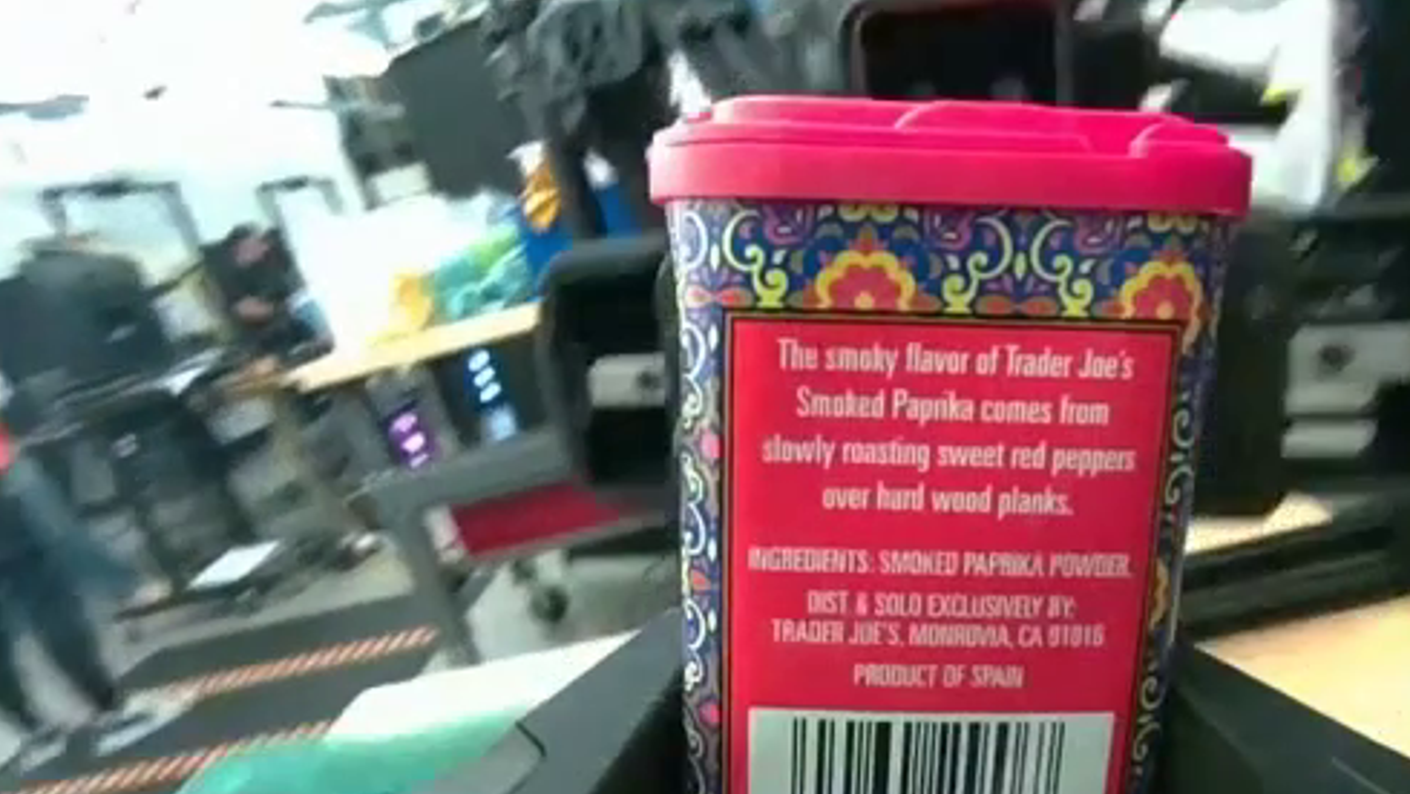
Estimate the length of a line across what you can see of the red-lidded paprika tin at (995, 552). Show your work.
Actual size ≈ 3.9 cm
Edges: (683, 552), (1184, 552)
Size in pixels = 1184 − 683 = 501 px
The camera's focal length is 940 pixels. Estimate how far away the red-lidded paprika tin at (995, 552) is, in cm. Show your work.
Depth = focal length × actual size ÷ size in pixels = 940 × 3.9 ÷ 501 = 7.3 cm
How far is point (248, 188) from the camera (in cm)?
459.3
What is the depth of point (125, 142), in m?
4.412
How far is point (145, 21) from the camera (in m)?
4.342
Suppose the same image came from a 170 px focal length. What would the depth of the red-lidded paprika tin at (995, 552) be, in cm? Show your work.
Depth = focal length × actual size ÷ size in pixels = 170 × 3.9 ÷ 501 = 1.3 cm
